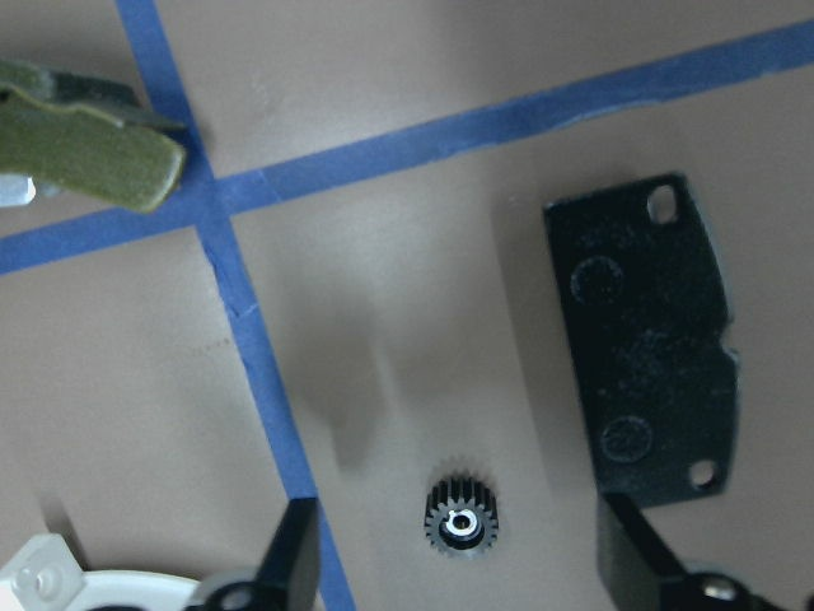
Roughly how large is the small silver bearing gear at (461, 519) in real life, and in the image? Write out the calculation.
Real span ≈ 2.4 cm
Opposite edges: (461, 477), (461, 555)
Span in pixels = 555 − 477 = 78 px
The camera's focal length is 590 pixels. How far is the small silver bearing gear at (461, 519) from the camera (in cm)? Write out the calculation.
Depth = focal length × real span ÷ span in pixels = 590 × 2.4 ÷ 78 = 18.2 cm
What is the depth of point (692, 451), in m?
0.17
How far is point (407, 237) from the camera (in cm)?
17.4
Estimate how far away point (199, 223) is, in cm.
17.6
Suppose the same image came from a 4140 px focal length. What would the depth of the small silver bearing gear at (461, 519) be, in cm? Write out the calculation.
Depth = focal length × real span ÷ span in pixels = 4140 × 2.4 ÷ 78 = 127.4 cm
